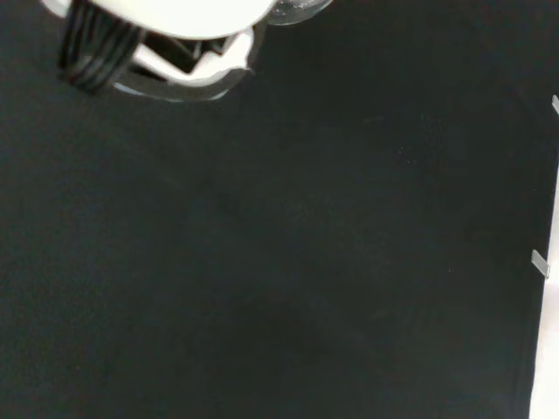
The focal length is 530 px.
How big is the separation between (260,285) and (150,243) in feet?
0.301

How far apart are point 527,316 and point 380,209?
11.64 inches

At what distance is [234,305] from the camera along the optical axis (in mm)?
369

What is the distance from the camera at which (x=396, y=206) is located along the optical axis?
20.05 inches

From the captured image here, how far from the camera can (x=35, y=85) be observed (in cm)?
29.9

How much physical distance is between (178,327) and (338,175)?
196 millimetres

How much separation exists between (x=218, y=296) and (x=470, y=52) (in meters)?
0.464

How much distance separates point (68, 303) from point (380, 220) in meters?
0.287

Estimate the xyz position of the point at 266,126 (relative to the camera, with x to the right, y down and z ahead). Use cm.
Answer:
(-1.2, -6.5, 41.1)

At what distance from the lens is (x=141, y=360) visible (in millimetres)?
319

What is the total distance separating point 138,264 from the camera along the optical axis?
1.069ft

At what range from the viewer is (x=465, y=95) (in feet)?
2.054

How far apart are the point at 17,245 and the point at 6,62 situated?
9.9 centimetres

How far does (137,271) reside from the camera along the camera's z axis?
0.325 metres

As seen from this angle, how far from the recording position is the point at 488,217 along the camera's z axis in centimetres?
62.5

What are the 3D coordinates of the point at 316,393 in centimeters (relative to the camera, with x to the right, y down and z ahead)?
(2.6, 14.0, 40.9)

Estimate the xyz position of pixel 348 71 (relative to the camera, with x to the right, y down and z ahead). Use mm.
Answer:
(60, -127, 486)

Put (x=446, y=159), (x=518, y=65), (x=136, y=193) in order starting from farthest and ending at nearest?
(x=518, y=65) → (x=446, y=159) → (x=136, y=193)

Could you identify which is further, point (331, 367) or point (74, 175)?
point (331, 367)

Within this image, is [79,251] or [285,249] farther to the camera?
[285,249]

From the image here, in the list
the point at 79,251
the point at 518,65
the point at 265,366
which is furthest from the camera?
the point at 518,65

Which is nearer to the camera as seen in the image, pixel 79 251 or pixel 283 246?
pixel 79 251

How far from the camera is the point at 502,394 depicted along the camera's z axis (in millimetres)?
590
